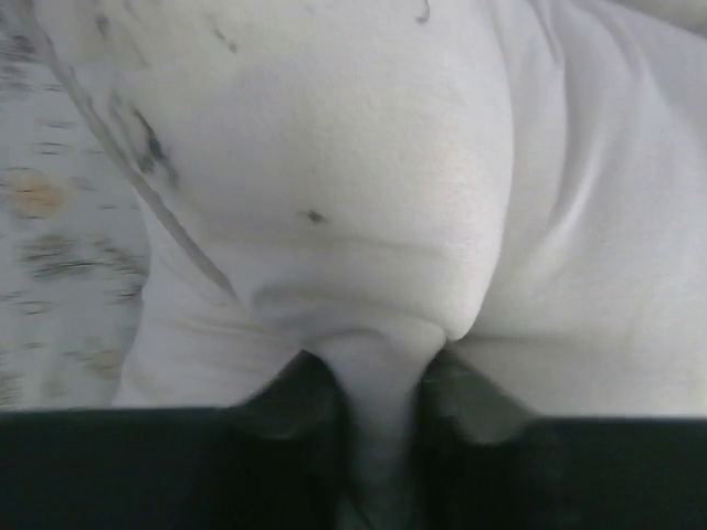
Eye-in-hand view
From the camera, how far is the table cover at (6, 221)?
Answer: Its depth is about 17.5 centimetres.
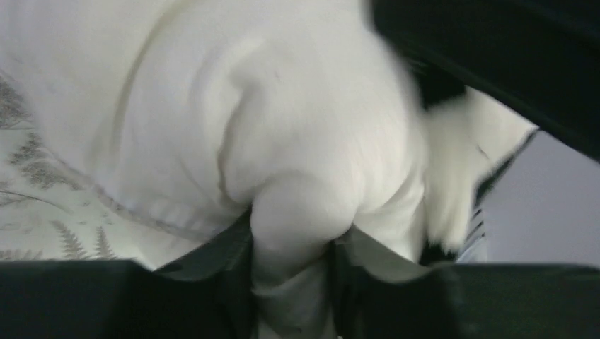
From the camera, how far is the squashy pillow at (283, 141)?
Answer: Its depth is about 10.1 centimetres.
